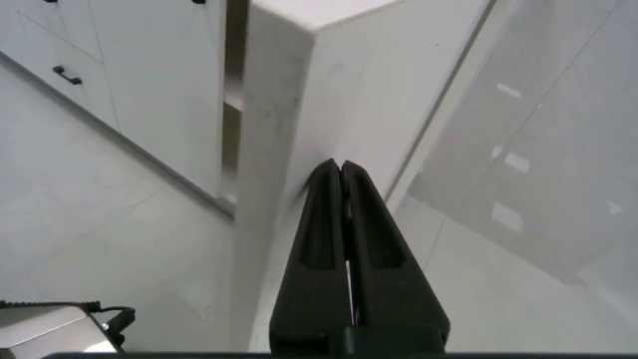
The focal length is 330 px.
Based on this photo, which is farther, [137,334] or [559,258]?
[559,258]

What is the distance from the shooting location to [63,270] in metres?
0.746

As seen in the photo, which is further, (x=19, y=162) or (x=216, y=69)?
(x=19, y=162)

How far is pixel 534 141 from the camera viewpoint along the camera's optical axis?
90.6 cm

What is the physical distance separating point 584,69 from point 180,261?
1.087 metres

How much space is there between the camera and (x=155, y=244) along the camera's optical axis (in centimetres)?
82.0

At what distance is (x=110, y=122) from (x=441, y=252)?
117.7 centimetres

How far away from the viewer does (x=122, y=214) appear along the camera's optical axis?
86.3cm

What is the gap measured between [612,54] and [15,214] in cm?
149.8

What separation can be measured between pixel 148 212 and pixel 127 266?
15.8 centimetres

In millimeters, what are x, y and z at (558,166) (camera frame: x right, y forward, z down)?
(683, 905, -44)

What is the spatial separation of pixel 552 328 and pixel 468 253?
27.7 centimetres

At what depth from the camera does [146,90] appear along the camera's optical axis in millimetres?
856

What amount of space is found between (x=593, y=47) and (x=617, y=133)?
0.227 metres

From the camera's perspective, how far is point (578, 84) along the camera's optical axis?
0.788 meters

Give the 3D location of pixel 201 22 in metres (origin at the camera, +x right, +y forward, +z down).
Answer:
(-0.217, 0.611, -0.302)

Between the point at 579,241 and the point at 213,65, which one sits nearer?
the point at 213,65

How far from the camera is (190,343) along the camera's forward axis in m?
0.684

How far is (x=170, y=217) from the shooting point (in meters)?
0.878

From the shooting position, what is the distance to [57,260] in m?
0.760

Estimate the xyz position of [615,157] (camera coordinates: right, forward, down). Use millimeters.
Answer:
(772, 827, -64)
